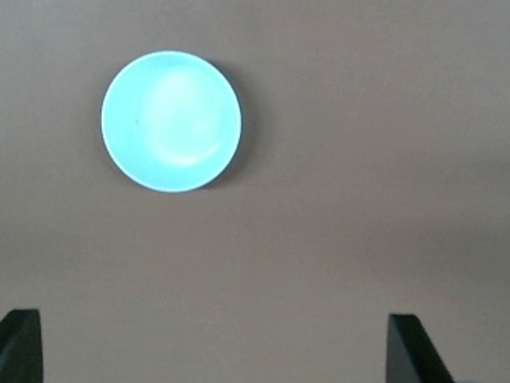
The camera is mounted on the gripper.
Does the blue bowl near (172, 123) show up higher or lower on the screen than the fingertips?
higher
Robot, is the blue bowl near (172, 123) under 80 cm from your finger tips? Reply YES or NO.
YES
